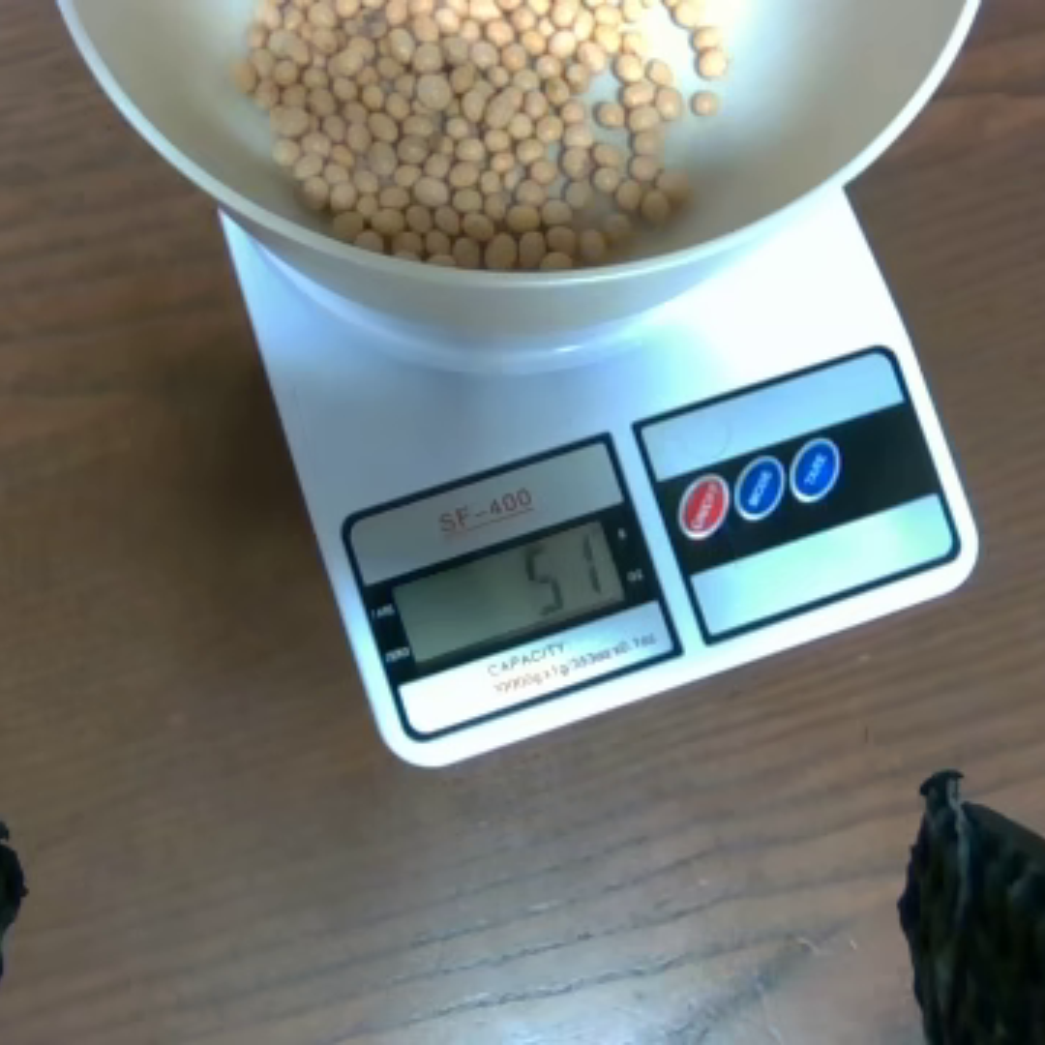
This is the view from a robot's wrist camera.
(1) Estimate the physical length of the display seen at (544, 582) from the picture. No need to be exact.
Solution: 5 cm
